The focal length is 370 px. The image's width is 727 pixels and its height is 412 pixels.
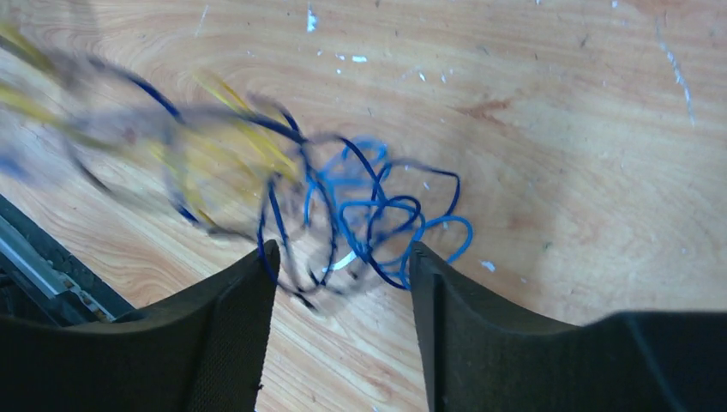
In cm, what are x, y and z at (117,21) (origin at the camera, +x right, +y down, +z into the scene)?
(-19.8, -14.8, 29.8)

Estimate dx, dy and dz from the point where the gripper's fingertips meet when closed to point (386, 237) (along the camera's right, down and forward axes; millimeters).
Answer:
(19, -3, 39)

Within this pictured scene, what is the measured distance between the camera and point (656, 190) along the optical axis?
0.141 metres

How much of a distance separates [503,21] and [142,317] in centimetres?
18.0

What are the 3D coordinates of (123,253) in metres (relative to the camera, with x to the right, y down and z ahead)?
(-0.182, 0.038, 0.280)

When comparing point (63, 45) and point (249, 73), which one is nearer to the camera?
point (249, 73)

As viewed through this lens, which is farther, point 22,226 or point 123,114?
point 22,226

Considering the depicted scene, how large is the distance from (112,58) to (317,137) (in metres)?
0.215

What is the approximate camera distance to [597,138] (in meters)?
0.150

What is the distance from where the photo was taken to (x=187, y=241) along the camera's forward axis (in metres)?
0.250

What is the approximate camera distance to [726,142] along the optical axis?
133 mm

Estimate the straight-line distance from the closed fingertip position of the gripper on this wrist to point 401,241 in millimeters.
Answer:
44

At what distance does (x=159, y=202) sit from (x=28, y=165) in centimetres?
19.4

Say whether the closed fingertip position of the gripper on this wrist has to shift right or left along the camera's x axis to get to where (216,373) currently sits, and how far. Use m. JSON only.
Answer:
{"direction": "left", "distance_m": 0.027}

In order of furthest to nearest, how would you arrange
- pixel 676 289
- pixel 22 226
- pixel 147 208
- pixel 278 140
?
pixel 22 226
pixel 147 208
pixel 278 140
pixel 676 289

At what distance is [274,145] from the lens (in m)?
0.221

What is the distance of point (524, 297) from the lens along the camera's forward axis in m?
0.159

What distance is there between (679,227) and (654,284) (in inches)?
0.91

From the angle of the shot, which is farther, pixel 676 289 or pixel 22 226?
pixel 22 226

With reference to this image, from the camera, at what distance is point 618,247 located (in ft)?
0.475

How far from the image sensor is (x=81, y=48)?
12.56 inches

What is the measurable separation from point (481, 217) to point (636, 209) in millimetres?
59

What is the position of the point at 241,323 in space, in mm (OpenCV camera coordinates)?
(-32, 32, 100)

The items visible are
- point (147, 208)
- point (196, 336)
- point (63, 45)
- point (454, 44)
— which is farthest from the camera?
point (63, 45)

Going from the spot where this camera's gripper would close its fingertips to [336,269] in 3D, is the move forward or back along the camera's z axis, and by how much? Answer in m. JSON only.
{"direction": "forward", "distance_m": 0.050}

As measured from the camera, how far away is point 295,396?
206mm

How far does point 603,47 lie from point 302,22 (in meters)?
0.156
